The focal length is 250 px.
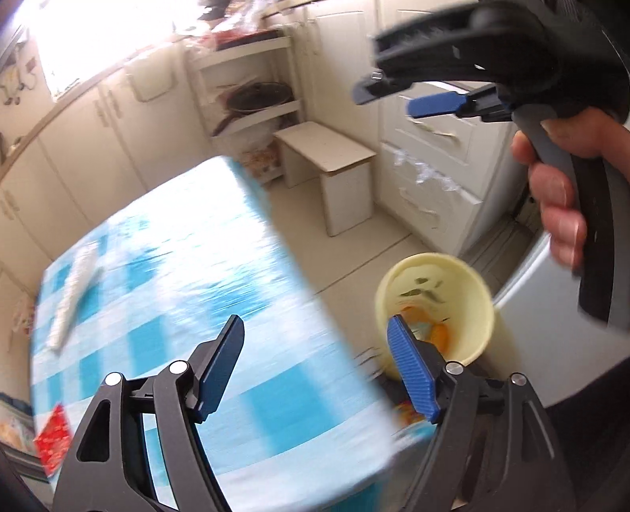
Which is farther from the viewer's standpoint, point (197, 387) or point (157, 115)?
point (157, 115)

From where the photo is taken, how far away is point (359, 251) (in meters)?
0.772

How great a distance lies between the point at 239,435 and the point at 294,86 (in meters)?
1.040

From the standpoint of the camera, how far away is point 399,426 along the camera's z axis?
0.132 m

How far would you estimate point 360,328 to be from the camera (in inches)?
24.40

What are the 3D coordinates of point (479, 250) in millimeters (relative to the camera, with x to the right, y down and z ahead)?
(577, -18, 720)

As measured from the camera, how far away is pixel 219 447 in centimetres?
13.2

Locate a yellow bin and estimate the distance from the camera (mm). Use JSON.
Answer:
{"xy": [435, 299], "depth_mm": 507}

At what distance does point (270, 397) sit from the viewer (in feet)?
0.515

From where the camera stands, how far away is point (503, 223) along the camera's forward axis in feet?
2.575

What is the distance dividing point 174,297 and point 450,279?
0.472 metres

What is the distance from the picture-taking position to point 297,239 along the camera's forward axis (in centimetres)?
83.1

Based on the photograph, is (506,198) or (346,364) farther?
(506,198)

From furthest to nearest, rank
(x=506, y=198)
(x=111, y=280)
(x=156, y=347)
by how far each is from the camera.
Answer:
1. (x=506, y=198)
2. (x=111, y=280)
3. (x=156, y=347)

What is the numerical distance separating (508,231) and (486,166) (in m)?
0.578

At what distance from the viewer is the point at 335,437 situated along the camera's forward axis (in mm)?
132

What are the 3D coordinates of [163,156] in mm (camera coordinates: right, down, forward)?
(-678, -442, 874)
